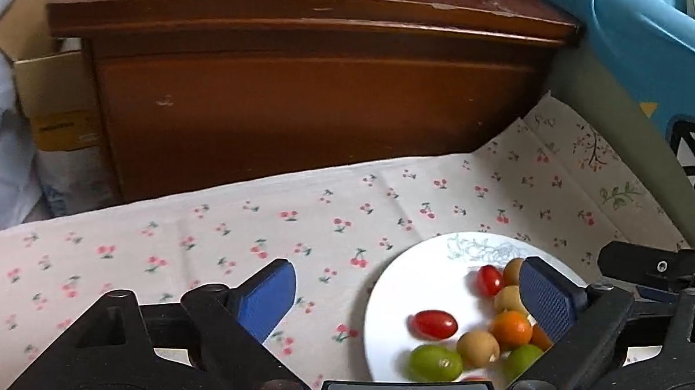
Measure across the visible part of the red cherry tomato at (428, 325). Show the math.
Actual size ~ 3.1 cm
Opposite edges: (411, 325), (457, 325)
Size in the image = 457 - 411 = 46 px
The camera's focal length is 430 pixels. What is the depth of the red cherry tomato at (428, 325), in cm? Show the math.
Distance from the camera = focal length * actual size / size in the image = 430 * 3.1 / 46 = 29.0 cm
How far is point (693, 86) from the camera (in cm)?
30.1
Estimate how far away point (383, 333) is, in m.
0.269
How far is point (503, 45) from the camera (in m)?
0.406
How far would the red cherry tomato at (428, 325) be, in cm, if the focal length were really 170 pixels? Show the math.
Distance from the camera = focal length * actual size / size in the image = 170 * 3.1 / 46 = 11.5 cm
